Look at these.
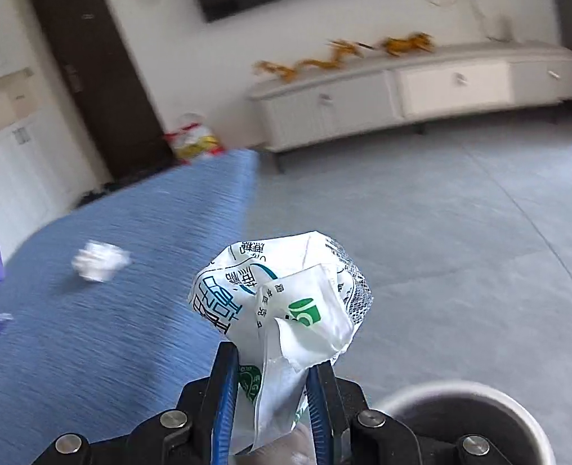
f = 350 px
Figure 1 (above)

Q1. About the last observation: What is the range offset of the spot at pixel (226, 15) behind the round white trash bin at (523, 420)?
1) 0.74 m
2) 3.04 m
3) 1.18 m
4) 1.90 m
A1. 3

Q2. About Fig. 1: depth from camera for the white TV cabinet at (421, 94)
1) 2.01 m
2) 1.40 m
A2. 2

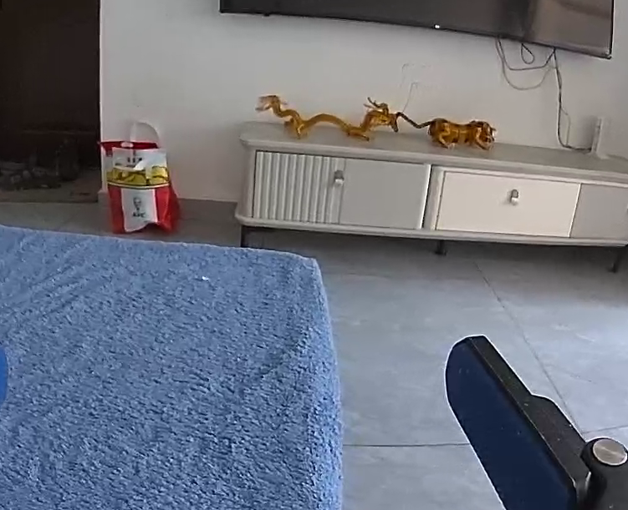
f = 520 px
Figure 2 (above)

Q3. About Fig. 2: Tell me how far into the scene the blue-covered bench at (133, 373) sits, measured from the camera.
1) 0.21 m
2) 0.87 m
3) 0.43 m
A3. 3

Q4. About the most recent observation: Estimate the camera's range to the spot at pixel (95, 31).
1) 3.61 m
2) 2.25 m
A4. 2

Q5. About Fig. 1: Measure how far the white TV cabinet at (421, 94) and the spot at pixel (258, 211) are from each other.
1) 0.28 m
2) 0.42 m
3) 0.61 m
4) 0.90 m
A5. 4

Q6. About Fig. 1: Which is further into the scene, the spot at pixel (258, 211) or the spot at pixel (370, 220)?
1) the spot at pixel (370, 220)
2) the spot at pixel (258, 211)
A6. 2

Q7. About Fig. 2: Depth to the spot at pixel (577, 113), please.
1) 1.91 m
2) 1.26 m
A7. 1

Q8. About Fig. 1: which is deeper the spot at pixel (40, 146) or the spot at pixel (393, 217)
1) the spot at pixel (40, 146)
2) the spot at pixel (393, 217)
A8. 1

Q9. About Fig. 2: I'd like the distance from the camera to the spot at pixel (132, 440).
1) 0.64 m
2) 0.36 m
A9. 2

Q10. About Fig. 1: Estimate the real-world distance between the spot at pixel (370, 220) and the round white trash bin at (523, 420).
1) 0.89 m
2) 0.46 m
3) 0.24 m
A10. 1

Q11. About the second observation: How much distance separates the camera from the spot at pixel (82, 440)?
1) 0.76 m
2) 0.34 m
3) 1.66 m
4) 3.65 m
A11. 2

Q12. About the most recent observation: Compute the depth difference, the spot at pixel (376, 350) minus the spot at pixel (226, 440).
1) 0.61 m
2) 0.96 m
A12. 2

